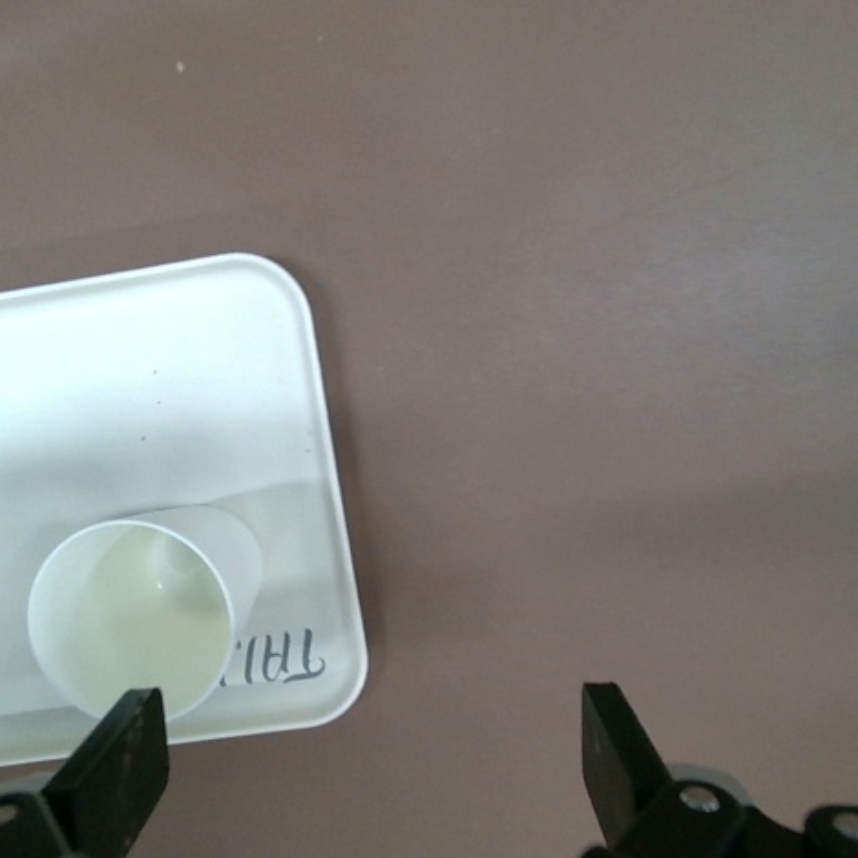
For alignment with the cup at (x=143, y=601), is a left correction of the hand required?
Yes.
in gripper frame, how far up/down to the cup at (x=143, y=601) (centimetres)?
3.7cm down.
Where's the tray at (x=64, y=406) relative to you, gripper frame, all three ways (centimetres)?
15.5cm left / 5.6cm up / 17.7cm forward.
